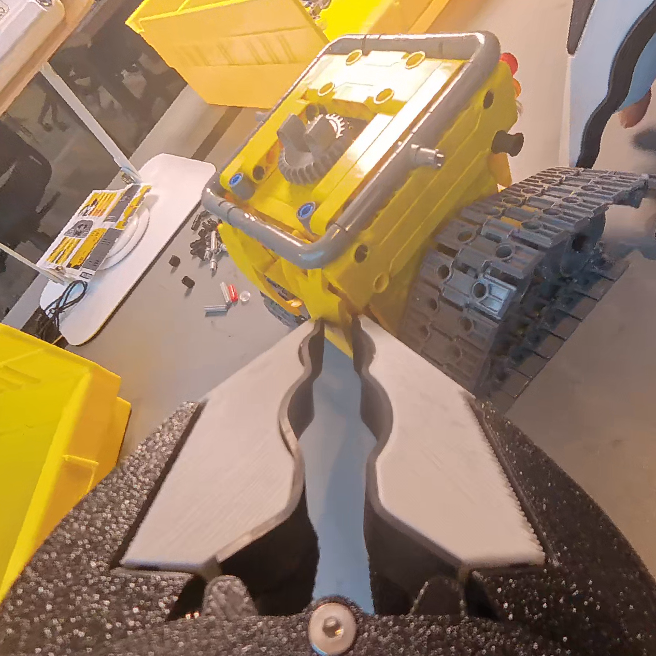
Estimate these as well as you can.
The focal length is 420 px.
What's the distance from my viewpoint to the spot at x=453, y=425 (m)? The spot at x=453, y=425 sits about 0.087 m away.
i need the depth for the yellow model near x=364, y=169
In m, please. Maybe 0.138 m.
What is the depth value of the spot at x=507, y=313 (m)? The depth is 0.139 m.
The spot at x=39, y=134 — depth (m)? Maybe 3.683 m.
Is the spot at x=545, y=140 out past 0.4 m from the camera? No
